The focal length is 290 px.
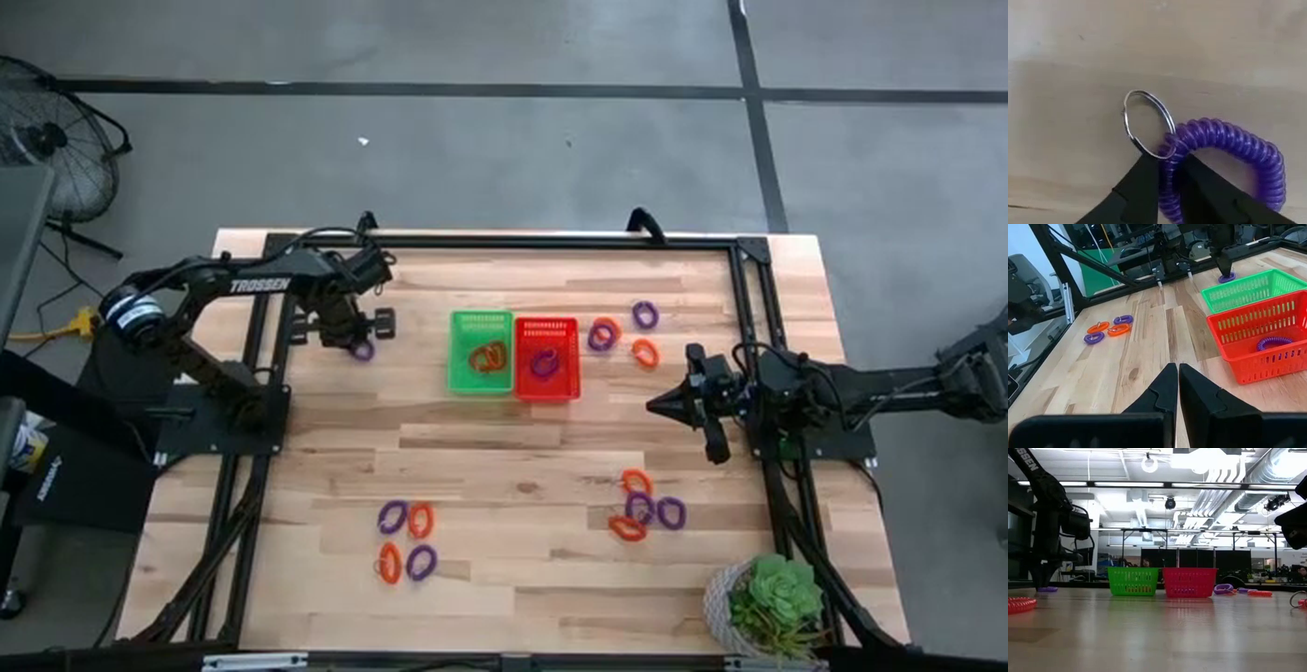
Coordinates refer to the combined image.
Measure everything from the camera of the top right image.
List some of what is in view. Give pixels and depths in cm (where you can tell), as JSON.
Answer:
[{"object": "small metal split ring", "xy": [1148, 123]}, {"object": "purple coiled spring keychain", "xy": [1225, 165], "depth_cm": 9.9}]

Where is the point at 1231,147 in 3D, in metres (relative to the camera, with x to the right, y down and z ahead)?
(0.023, 0.011, 0.093)

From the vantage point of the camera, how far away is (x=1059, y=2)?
3.24 inches

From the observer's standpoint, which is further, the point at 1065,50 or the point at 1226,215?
the point at 1065,50

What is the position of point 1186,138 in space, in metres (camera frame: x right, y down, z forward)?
(0.009, 0.008, 0.091)

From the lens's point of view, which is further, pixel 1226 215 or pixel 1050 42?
pixel 1050 42

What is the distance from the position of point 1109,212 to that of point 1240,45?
0.060m

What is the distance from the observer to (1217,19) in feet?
0.279

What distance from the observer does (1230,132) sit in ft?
0.307

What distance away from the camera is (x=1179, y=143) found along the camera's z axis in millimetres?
91

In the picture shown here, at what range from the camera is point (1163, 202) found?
0.322 feet

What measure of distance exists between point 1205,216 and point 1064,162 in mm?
53

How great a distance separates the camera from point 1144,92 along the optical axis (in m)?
0.092

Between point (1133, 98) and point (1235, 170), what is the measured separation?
0.042 metres

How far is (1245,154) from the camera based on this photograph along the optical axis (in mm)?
94

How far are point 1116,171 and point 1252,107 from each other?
0.164 feet

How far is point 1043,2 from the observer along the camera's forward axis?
8.2 cm
